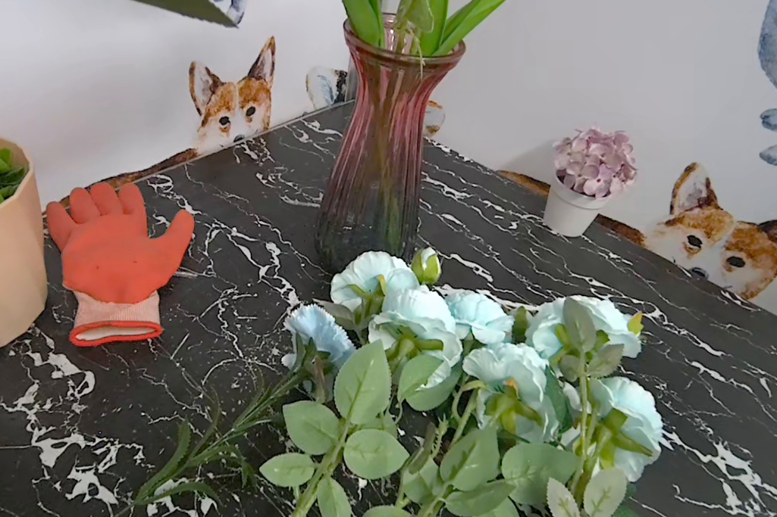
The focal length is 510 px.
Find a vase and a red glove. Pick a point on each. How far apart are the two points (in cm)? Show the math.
Vase: pixel (371, 194), depth ≈ 44.7 cm
Red glove: pixel (119, 263), depth ≈ 44.9 cm
Difference across the image ≈ 22.9 cm
Depth difference = 44.9 - 44.7 = 0.2 cm
Straight-line distance = √(difference across the image² + depth difference²) = √(22.9² + 0.2²) = 22.9 cm
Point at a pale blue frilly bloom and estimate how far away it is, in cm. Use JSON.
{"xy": [604, 310], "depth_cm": 37.9}
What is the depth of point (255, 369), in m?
0.41
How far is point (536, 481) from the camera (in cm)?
34.2
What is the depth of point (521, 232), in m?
0.61
